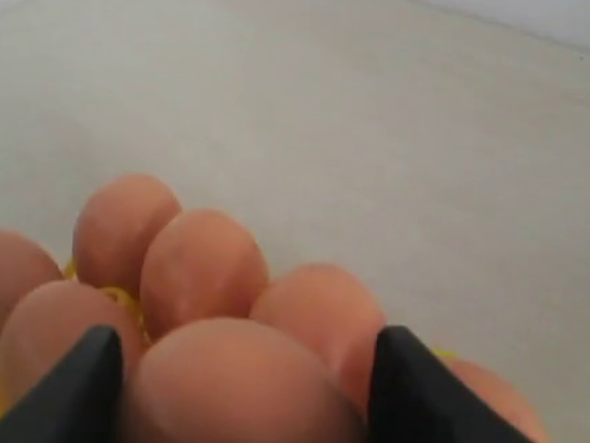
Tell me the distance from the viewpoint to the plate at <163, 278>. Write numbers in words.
Not found.

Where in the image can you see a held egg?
<201, 264>

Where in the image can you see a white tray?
No white tray visible.

